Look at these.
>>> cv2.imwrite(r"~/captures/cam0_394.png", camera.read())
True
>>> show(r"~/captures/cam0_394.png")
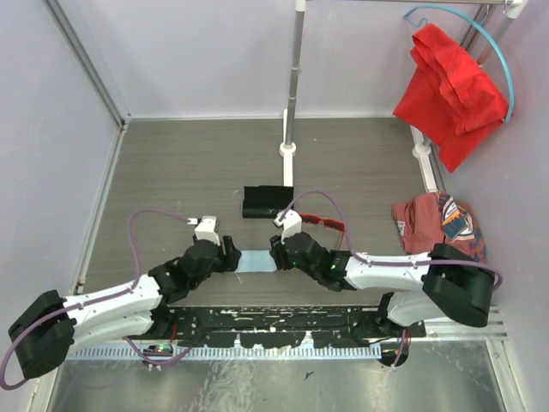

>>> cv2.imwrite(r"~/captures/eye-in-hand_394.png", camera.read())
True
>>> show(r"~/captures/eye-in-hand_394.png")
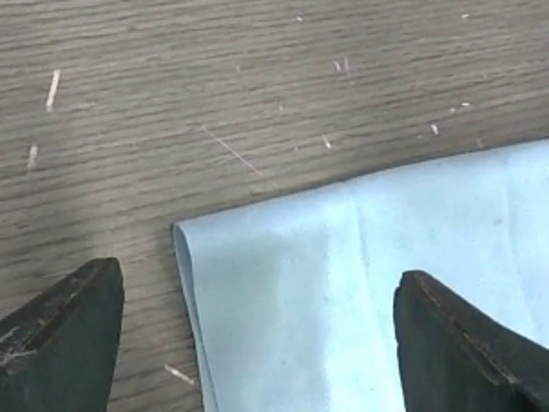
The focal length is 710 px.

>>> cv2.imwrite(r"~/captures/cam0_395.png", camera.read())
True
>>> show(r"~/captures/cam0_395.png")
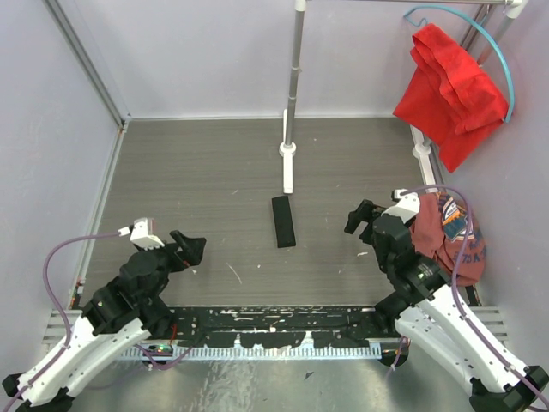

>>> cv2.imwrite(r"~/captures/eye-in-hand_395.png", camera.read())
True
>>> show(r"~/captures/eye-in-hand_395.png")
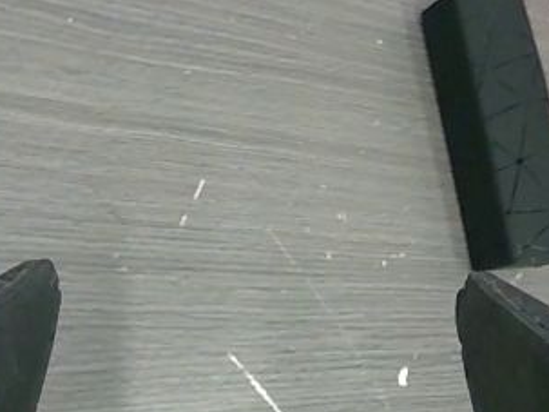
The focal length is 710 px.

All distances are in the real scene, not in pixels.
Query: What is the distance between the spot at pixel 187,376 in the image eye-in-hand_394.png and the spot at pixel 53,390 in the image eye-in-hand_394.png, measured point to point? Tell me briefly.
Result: Just about 7.9 cm.
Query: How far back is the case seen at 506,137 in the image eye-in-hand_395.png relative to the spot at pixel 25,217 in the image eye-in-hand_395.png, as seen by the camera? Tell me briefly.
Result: That's about 10.8 cm.
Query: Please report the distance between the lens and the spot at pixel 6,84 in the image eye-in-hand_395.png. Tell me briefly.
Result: I'd say 28.8 cm.
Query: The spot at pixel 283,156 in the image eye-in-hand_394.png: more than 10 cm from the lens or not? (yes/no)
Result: yes
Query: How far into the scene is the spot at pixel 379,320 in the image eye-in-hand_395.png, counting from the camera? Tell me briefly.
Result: Approximately 35.3 cm.
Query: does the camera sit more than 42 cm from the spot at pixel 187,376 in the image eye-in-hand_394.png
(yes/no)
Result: no
